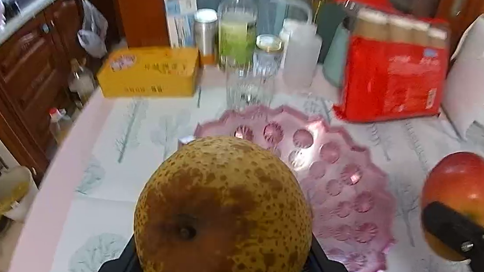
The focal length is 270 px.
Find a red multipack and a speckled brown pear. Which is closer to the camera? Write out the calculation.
Red multipack: at (398, 54), depth: about 35.7 cm
Speckled brown pear: at (222, 223), depth: about 7.7 cm
Compare the depths: 7.7 < 35.7
Closer: speckled brown pear
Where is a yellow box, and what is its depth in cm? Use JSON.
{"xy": [151, 72], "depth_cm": 45.2}
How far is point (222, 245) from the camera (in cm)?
7.5
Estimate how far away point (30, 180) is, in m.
1.059
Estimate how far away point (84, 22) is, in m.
1.367
